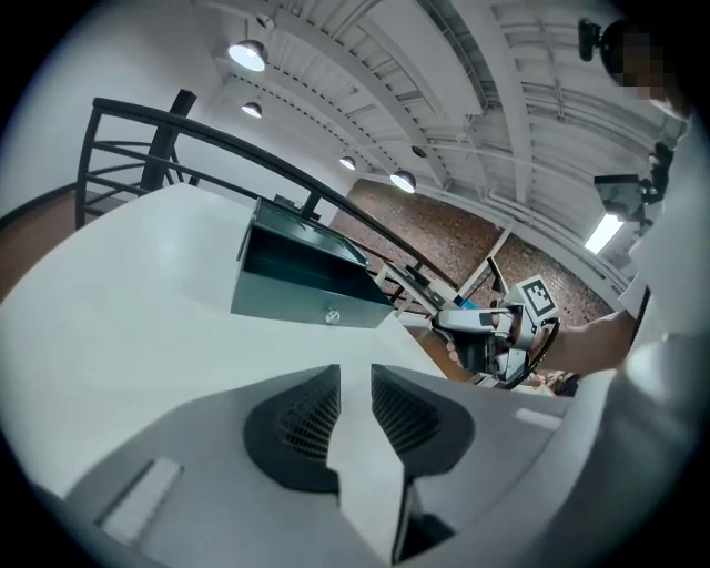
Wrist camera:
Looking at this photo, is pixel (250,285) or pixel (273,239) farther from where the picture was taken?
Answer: Pixel (273,239)
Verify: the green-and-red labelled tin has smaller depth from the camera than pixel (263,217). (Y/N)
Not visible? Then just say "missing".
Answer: missing
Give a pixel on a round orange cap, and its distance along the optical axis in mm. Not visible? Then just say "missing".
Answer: missing
